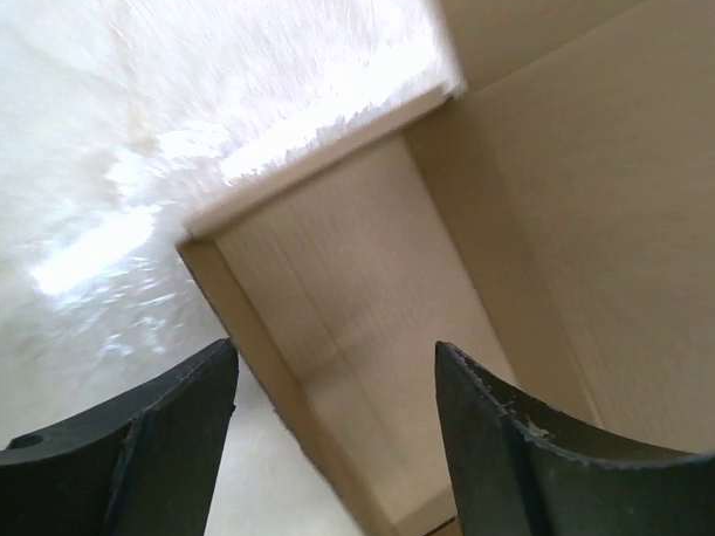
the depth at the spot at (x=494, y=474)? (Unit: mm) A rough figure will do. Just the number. 83
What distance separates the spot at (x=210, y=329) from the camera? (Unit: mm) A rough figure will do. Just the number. 185
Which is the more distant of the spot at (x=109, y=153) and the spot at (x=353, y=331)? spot at (x=353, y=331)
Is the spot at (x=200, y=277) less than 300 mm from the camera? Yes
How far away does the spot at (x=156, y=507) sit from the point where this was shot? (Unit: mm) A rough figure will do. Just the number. 86
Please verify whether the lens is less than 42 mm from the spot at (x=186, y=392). No
